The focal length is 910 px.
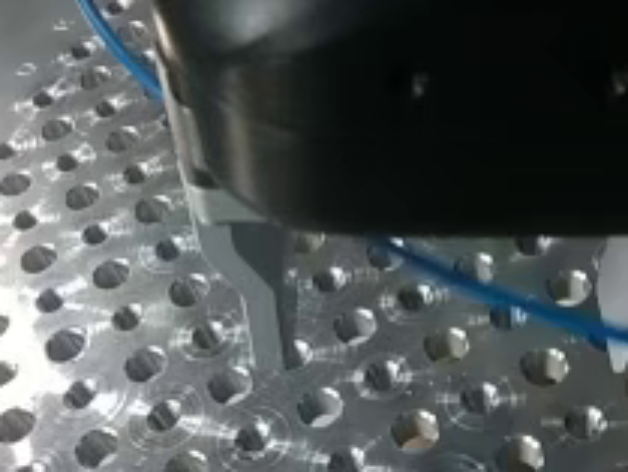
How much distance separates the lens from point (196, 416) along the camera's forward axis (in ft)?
0.60

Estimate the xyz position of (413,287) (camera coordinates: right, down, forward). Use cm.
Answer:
(2.1, 1.1, 19.3)

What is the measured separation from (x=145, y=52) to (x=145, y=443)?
123 mm

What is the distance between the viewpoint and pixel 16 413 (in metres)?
0.19

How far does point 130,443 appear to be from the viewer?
18.2 centimetres

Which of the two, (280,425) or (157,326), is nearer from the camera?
(280,425)

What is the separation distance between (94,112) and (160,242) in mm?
54

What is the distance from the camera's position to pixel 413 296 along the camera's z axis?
0.627 ft

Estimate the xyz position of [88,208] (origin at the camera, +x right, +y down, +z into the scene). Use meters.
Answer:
(-0.054, -0.006, 0.228)

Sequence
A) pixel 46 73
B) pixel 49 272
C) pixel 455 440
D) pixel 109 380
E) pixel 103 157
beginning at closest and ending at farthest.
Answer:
pixel 455 440 < pixel 109 380 < pixel 49 272 < pixel 103 157 < pixel 46 73

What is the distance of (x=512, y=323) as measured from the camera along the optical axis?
18.1 cm

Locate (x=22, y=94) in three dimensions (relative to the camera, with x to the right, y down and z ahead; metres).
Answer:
(-0.080, -0.038, 0.264)

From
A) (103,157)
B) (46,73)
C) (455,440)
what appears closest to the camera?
(455,440)

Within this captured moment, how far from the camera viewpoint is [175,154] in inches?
9.25

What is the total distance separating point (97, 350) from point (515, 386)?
3.52 inches

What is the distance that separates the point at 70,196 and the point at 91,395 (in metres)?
0.06

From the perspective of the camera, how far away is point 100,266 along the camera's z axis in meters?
0.22

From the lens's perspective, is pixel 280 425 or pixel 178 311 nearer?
pixel 280 425

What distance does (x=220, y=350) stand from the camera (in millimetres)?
193

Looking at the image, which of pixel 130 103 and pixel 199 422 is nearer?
pixel 199 422

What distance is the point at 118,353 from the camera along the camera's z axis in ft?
0.65

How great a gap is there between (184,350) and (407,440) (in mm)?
52

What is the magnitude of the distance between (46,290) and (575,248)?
119mm
